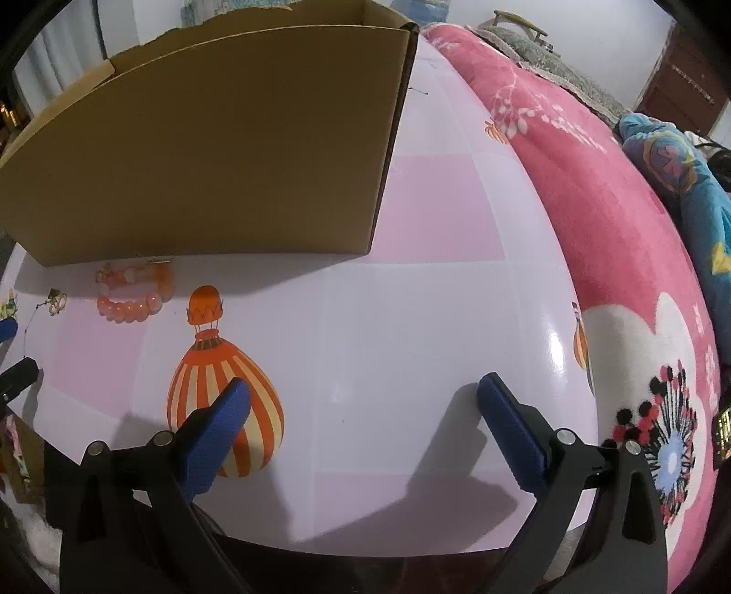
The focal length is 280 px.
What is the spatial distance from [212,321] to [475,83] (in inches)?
16.35

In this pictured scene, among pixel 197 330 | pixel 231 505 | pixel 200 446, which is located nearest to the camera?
pixel 200 446

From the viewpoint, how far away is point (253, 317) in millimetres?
130

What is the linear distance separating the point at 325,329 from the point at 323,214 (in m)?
0.052

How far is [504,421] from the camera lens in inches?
3.32

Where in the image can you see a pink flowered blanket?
(616, 205)

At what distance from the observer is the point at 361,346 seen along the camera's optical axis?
12.7 cm

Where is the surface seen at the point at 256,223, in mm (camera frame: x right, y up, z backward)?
(-51, 37, -124)

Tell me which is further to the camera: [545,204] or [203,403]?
[545,204]

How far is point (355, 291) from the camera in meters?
0.139

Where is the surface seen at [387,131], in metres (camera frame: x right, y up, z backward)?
(0.008, 0.056, -0.080)

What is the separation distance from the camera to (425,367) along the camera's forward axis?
0.398 feet

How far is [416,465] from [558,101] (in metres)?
0.519

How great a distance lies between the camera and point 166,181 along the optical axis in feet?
0.306

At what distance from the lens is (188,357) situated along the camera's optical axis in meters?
0.117

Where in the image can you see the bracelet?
(133, 297)

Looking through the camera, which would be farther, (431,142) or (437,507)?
(431,142)

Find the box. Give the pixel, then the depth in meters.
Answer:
(205,151), 0.083 meters

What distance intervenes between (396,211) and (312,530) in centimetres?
17.2

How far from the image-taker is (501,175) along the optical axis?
16.8 centimetres
